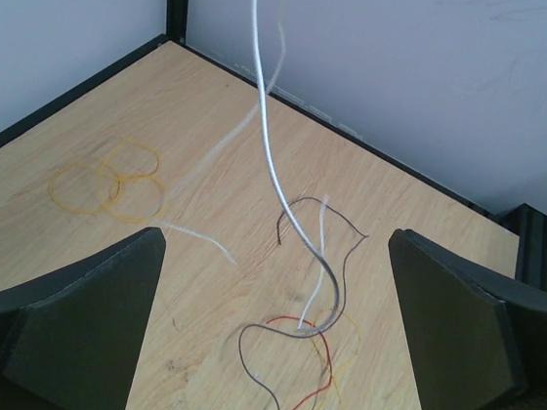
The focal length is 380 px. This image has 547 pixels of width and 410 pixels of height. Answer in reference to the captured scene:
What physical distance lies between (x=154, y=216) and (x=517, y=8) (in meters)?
0.535

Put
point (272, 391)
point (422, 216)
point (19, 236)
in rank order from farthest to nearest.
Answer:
point (422, 216) → point (19, 236) → point (272, 391)

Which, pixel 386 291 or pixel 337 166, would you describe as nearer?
pixel 386 291

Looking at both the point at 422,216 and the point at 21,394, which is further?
the point at 422,216

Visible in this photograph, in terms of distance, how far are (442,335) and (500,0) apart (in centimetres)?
54.0

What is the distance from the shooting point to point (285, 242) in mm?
516

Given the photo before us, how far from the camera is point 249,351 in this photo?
42.7 cm

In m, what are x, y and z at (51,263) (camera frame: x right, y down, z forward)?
(-0.251, 0.066, 0.431)

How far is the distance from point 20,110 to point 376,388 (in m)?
0.598

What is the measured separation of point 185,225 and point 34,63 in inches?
12.16

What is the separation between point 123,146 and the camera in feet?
1.774

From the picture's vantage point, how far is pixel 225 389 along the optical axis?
0.400 m

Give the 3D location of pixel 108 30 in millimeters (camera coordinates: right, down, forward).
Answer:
(-265, -281, 605)

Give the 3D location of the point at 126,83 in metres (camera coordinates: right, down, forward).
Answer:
(-0.238, -0.196, 0.610)

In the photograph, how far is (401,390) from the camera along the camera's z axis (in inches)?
17.30

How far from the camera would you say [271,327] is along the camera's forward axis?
1.468 feet

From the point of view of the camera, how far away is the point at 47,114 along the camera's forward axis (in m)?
0.561

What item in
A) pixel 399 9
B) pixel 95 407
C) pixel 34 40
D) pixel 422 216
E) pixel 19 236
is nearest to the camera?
pixel 95 407

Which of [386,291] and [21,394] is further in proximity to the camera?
[386,291]

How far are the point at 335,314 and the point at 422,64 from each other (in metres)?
0.398

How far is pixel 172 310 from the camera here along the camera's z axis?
0.433 metres

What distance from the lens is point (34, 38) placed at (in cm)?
49.6

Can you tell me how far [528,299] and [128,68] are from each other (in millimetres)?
673
